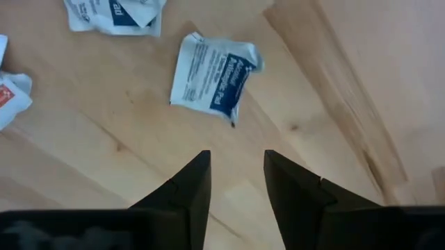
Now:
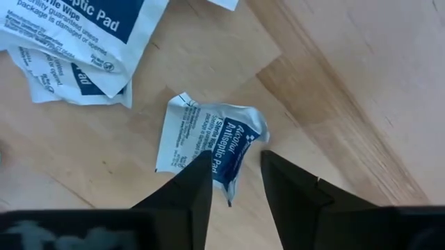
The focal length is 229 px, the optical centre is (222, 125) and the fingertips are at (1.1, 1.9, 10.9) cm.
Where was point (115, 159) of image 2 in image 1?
[136, 89]
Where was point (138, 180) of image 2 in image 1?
[155, 111]
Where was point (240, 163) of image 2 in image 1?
[240, 92]
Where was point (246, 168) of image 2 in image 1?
[246, 94]
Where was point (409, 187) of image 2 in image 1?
[371, 113]
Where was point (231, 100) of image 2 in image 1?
[241, 33]
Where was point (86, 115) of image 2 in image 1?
[114, 45]
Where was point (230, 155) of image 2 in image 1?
[231, 87]
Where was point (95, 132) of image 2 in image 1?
[121, 62]
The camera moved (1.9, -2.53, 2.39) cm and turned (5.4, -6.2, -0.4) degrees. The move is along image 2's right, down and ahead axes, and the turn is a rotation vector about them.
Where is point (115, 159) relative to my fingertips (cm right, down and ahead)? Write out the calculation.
Same point in image 1: (136, 89)
Lens distortion: small
Without the rotation = (136, 89) rotated by (-5.4, 6.2, 0.4) degrees = (164, 111)
Disparity in x = 164 - 115 = 49 px
Pixels from centre = 164 - 222 = -58 px
Depth = (focal length * move right - pixels from centre * move ahead) / disparity = (229 * 1.9 - (-58) * 2.39) / 49 = (435.1 - (-138.62)) / 49 = 573.72 / 49 = 11.7 cm
Right of the camera = (x - centre x) * depth / focal length = (115 - 222) * 11.7 / 229 = -5.5 cm
Down from the camera = (y - centre y) * depth / focal length = (159 - 125) * 11.7 / 229 = 1.7 cm
From the fingertips = (right, down, depth) - fingertips = (-5.5, 1.7, 11.7) - (1.1, 1.9, 10.9) = (-6.6, -0.2, 0.8) cm
Between the fingers? no
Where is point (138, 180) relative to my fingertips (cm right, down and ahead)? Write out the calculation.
Same point in image 1: (155, 111)
Lens distortion: small
Without the rotation = (155, 111) rotated by (-5.4, 6.2, 0.4) degrees = (181, 132)
Disparity in y = 132 - 180 = -48 px
Pixels from centre = 132 - 125 = 7 px
Depth = (focal length * move down - pixels from centre * move ahead) / disparity = (229 * (-2.53) - 7 * 2.39) / (-48) = (-579.37 - 16.73) / (-48) = -596.1 / (-48) = 12.4 cm
Right of the camera = (x - centre x) * depth / focal length = (138 - 222) * 12.4 / 229 = -4.5 cm
Down from the camera = (y - centre y) * depth / focal length = (180 - 125) * 12.4 / 229 = 3.0 cm
From the fingertips = (right, down, depth) - fingertips = (-4.5, 3.0, 12.4) - (1.1, 1.9, 10.9) = (-5.6, 1.1, 1.5) cm
Between the fingers? no
